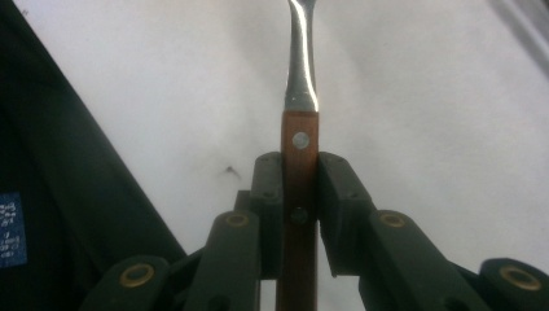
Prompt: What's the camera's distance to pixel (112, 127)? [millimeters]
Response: 157 millimeters.

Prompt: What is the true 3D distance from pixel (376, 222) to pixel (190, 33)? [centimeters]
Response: 14.5 centimeters.

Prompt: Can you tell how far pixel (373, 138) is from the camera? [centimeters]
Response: 15.5 centimeters.

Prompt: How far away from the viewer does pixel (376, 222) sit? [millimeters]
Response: 68 millimeters.

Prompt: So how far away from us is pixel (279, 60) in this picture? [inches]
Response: 6.2 inches.

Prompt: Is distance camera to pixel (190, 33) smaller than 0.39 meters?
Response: Yes.

